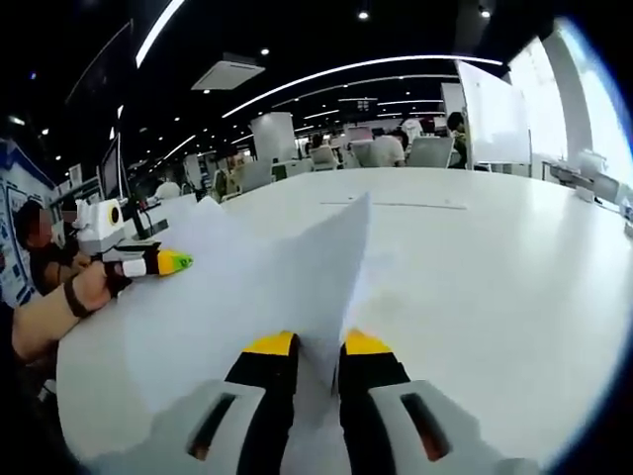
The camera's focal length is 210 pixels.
d(the spot at pixel (271,222), the spot at pixel (296,79)) (cm)	452.0
the spot at pixel (271,222) depth value (cm)	38.1
range to the spot at pixel (459,291) (cm)	13.7
the spot at pixel (296,79) rearward offset from the spot at pixel (470,197) (cm)	305.0
lens-to-spot at pixel (398,206) distance (cm)	35.6
sensor-to-spot at pixel (414,206) distance (cm)	34.4
the spot at pixel (392,154) distance from viewpoint (cm)	202.6
